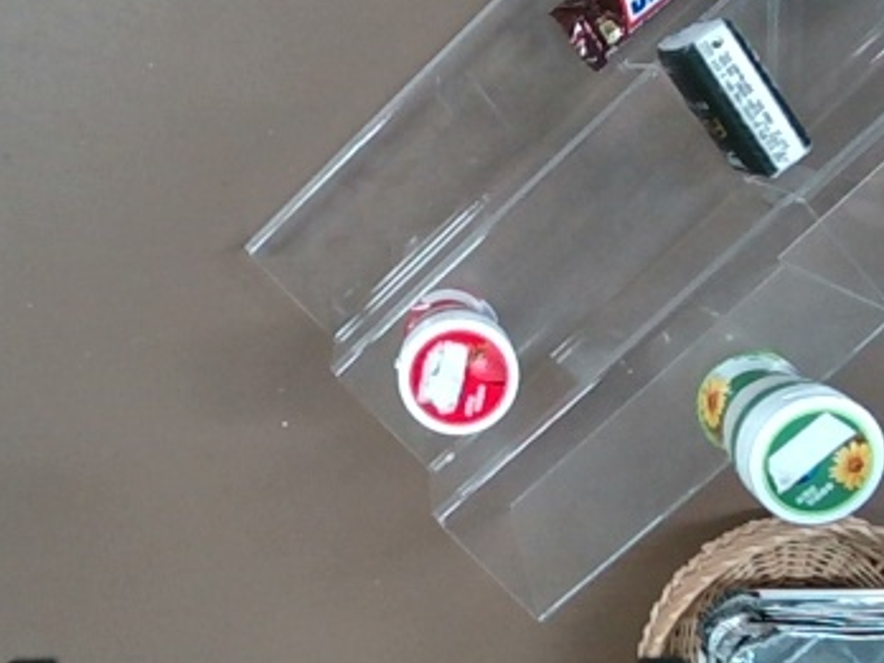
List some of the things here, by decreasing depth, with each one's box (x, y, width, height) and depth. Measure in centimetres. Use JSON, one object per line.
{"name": "white red round container", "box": [396, 290, 125, 147], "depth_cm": 41.0}
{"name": "chocolate bar", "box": [658, 20, 152, 158], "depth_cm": 40.4}

